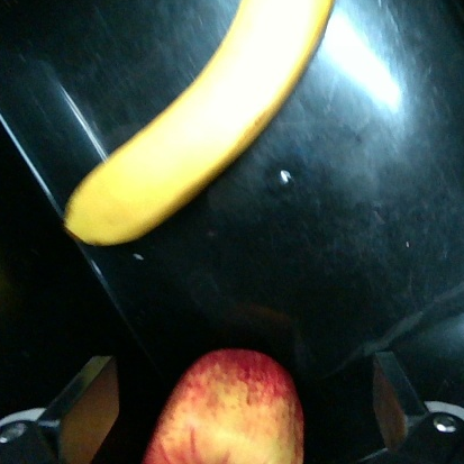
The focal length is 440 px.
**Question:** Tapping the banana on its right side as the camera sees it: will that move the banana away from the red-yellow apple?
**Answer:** Yes

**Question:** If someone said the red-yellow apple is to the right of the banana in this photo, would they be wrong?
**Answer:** No

